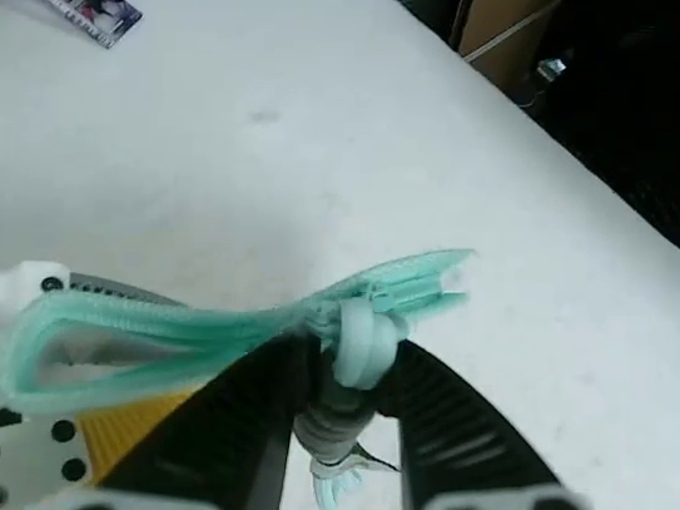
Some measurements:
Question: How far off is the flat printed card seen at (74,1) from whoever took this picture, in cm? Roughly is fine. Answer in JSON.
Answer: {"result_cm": 45}

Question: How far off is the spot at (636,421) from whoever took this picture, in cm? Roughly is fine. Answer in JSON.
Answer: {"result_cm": 37}

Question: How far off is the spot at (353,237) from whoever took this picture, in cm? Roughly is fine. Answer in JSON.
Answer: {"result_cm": 41}

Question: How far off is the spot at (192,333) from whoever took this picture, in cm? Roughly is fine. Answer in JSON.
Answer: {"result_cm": 16}

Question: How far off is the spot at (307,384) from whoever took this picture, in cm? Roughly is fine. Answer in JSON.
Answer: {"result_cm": 13}

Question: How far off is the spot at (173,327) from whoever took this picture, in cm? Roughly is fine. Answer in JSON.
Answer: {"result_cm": 15}

